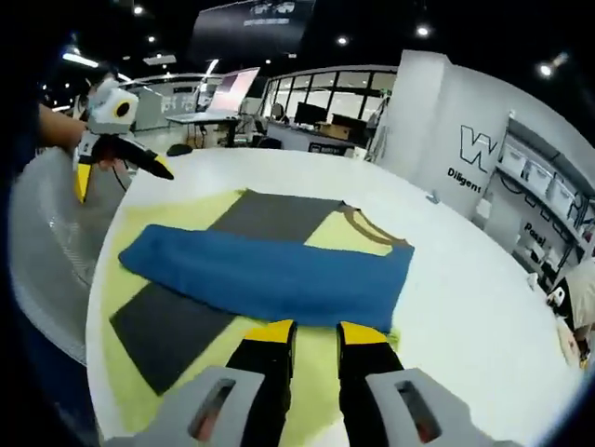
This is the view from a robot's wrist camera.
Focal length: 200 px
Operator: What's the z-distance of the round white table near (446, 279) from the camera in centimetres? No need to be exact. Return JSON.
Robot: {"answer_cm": 28}
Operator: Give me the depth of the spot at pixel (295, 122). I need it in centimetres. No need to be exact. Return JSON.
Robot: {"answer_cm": 272}
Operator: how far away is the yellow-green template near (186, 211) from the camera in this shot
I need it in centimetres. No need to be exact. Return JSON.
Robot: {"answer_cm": 26}
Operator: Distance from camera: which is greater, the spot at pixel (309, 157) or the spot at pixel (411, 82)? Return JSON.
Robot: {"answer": "spot at pixel (411, 82)"}
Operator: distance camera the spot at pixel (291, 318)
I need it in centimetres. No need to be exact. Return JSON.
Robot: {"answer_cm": 16}
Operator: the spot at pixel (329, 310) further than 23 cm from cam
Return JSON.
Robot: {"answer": false}
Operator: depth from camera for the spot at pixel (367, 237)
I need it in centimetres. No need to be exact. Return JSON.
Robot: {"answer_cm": 32}
